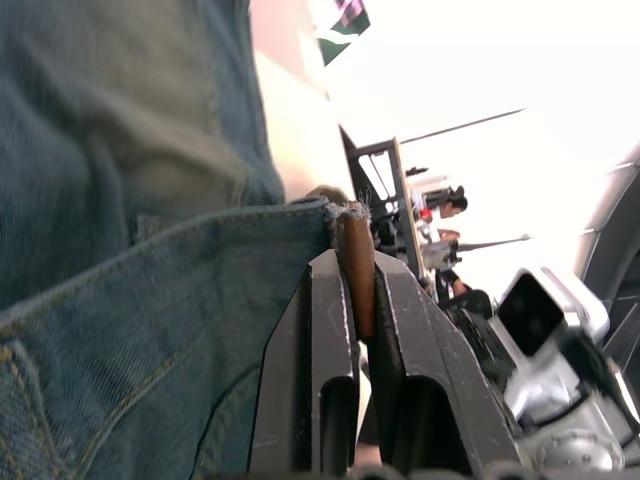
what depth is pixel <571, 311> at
Approx. 0.21 metres
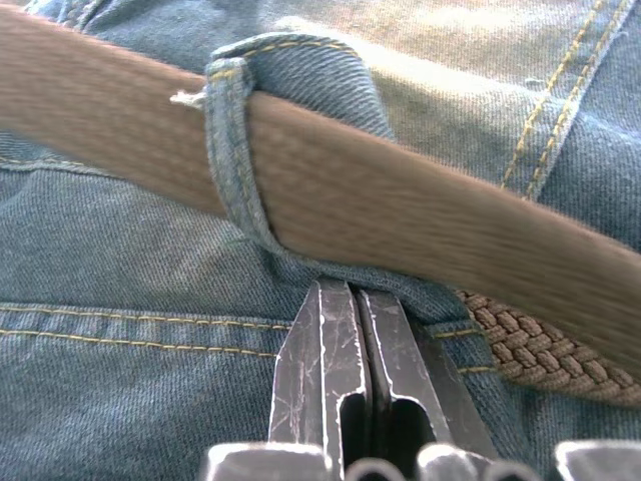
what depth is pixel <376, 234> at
Approx. 0.08 metres
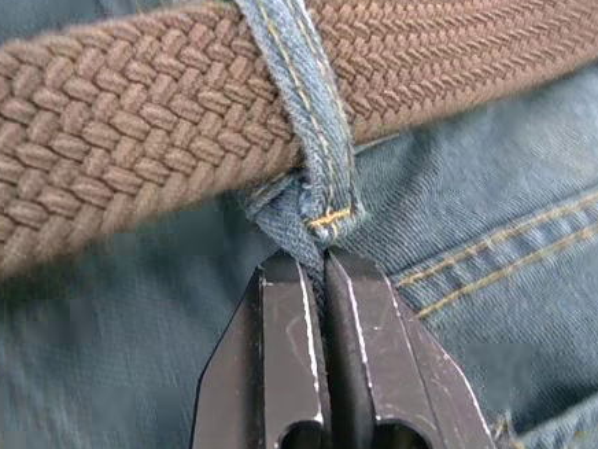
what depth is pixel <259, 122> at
Approx. 0.09 metres
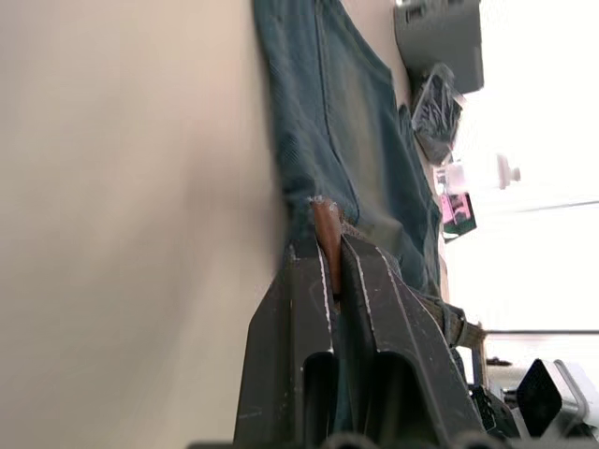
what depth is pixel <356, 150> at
Approx. 0.29 metres
